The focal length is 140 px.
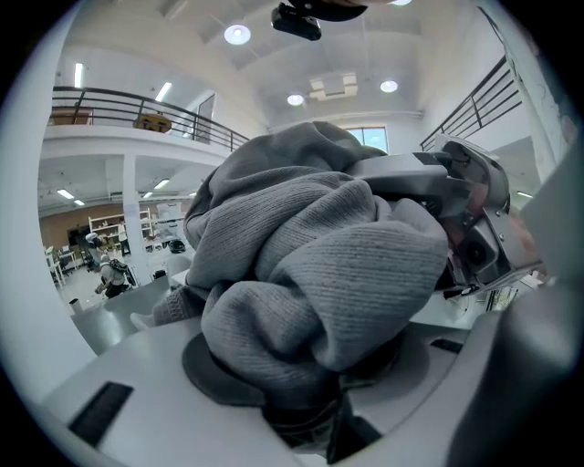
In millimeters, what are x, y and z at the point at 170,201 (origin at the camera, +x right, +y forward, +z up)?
(-2555, 2325, 735)

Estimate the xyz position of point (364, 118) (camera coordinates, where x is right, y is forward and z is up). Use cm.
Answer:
(290.8, 408.6, 466.7)

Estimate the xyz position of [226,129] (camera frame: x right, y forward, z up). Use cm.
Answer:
(-192.6, 332.2, 318.3)

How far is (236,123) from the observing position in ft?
12.538

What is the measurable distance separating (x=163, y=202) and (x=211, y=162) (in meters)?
1.539

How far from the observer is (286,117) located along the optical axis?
4.899 metres

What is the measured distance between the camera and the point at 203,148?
2.664m

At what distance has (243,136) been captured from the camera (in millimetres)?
4033

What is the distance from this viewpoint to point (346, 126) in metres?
4.561

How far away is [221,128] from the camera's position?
3.205 meters

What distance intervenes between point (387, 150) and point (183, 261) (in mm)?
6888

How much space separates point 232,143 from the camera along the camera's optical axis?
366.7 cm

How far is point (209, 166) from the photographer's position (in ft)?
10.225

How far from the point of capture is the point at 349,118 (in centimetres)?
431.7
